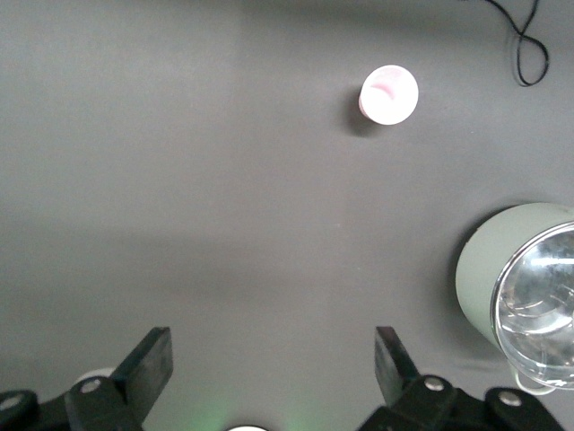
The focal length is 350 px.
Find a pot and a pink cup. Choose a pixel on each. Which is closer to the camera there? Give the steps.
Pot: pixel (501, 270), depth: about 46.5 cm
Pink cup: pixel (388, 95), depth: about 53.3 cm
Depths: 46.5 < 53.3
Closer to the camera: pot
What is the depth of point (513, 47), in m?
0.526
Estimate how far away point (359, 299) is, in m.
0.610
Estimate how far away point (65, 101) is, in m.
0.554
